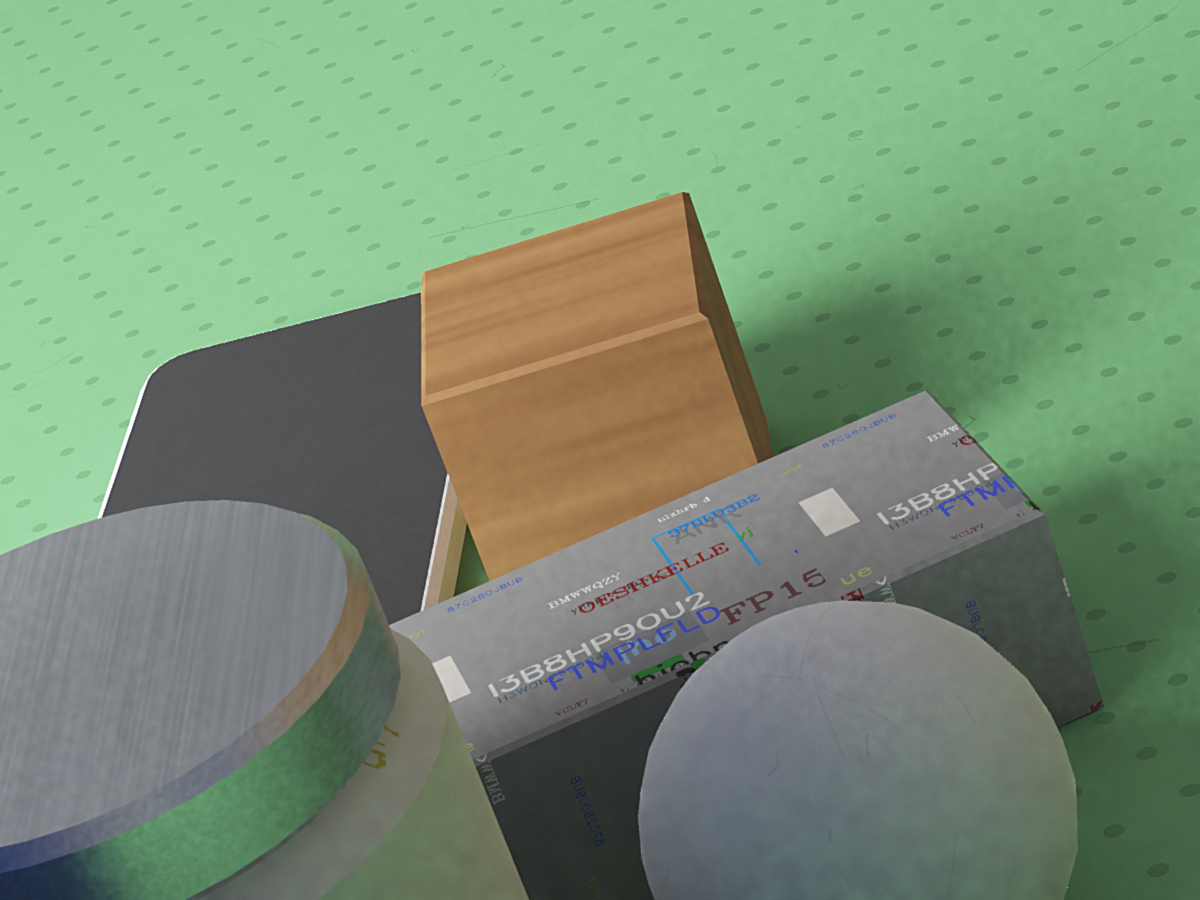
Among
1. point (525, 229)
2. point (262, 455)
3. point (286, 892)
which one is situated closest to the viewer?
point (286, 892)

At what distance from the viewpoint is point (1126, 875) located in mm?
533

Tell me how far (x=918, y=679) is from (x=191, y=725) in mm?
99

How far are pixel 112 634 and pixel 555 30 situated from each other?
0.403 meters

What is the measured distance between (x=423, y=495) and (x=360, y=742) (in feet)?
0.729

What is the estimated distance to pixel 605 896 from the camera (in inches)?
21.89

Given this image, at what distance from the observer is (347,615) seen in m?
0.454

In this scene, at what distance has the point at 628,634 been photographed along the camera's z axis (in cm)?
55.8

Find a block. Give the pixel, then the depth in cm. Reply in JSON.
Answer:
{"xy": [585, 380], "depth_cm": 61.4}

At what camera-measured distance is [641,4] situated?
0.848m

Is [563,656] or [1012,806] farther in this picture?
[563,656]

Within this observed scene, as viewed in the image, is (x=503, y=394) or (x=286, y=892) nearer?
(x=286, y=892)

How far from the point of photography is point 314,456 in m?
0.696

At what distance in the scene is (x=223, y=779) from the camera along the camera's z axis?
435 mm

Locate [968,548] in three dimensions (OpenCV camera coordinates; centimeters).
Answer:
(5.1, 1.4, 55.0)

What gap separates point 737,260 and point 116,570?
0.267 m

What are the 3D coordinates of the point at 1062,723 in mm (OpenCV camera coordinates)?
(66, 39, 566)

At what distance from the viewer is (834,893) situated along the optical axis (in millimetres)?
486
